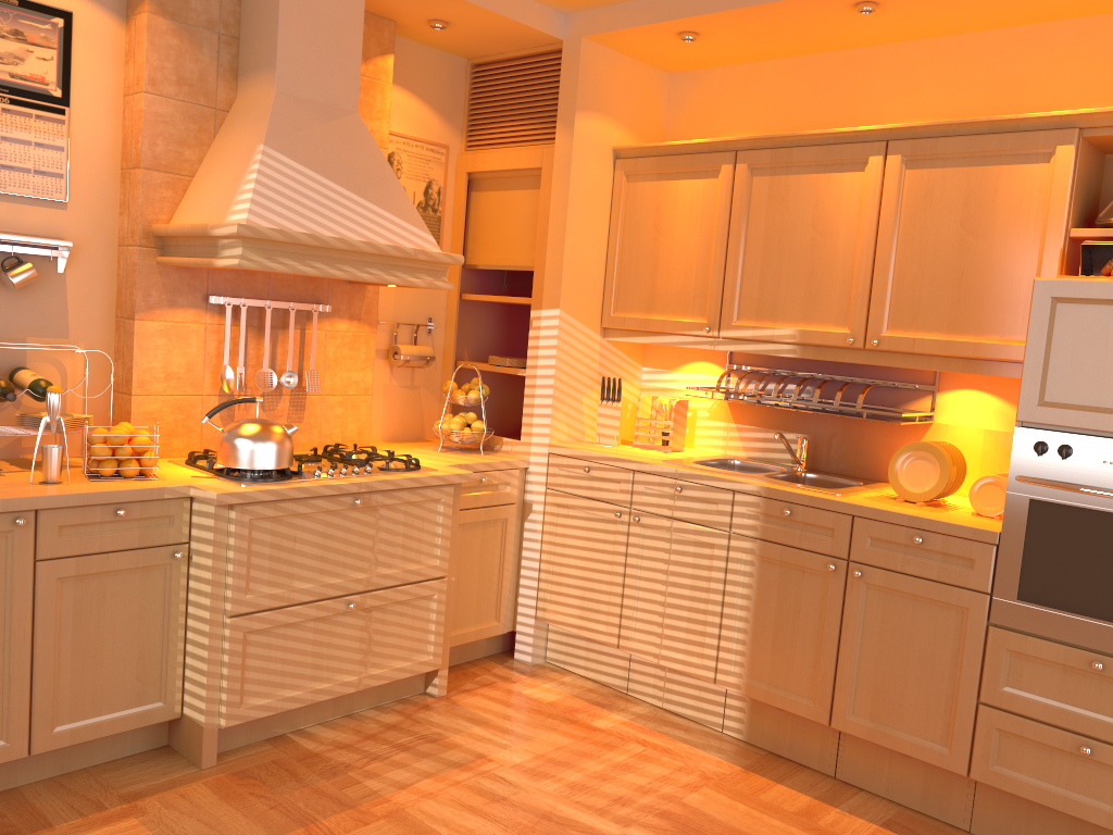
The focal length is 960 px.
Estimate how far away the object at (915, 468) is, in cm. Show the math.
Edge pixels: (887, 472), (949, 472)
Real size ≈ 20.6 cm
Size in pixels = 949 - 887 = 62 px
Depth = focal length × real size / size in pixels = 960 × 20.6 / 62 = 319.0 cm
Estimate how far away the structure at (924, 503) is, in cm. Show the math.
Edge pixels: (896, 502), (947, 502)
Real size ≈ 17.1 cm
Size in pixels = 947 - 896 = 51 px
Depth = focal length × real size / size in pixels = 960 × 17.1 / 51 = 321.9 cm
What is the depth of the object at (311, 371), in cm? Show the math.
Edge pixels: (313, 311), (314, 394)
Real size ≈ 31.8 cm
Size in pixels = √((314 - 313)² + (394 - 311)²) = 83 px
Depth = focal length × real size / size in pixels = 960 × 31.8 / 83 = 367.8 cm
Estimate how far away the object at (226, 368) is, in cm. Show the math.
Edge pixels: (227, 303), (227, 394)
Real size ≈ 32.1 cm
Size in pixels = 394 - 303 = 91 px
Depth = focal length × real size / size in pixels = 960 × 32.1 / 91 = 338.6 cm
